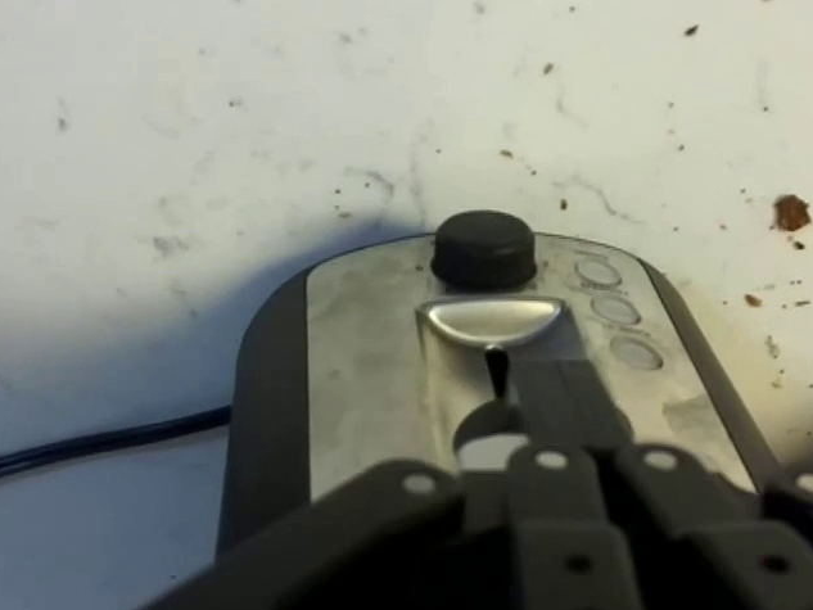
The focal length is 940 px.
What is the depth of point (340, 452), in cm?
21.5
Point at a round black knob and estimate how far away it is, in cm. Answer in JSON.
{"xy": [486, 249], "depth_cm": 25.3}
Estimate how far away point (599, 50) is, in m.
0.273
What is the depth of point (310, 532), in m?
0.112
